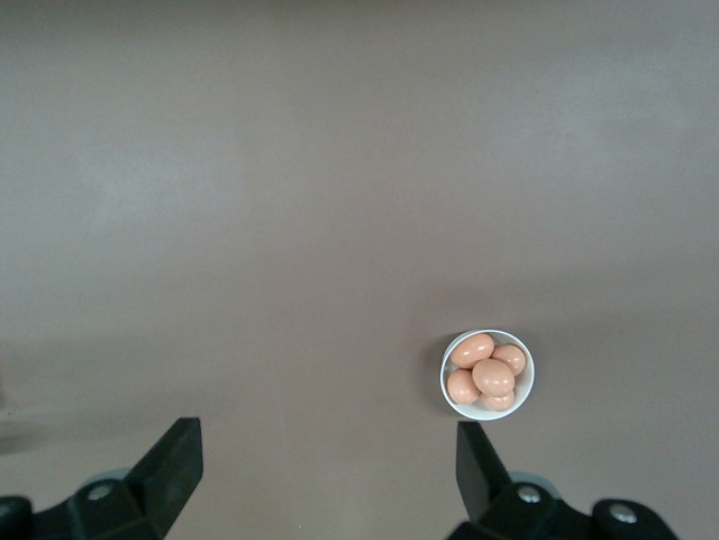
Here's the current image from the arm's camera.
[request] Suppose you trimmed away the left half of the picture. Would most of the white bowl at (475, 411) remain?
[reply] Yes
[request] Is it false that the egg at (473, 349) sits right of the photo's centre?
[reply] No
